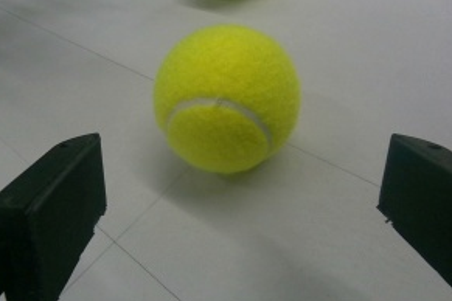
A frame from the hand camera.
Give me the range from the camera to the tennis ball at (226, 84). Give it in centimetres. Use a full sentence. Relative to the camera, the tennis ball at (226, 84) sits at a depth of 13 centimetres.
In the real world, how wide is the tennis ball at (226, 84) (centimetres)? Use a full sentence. The true width of the tennis ball at (226, 84) is 6 centimetres.
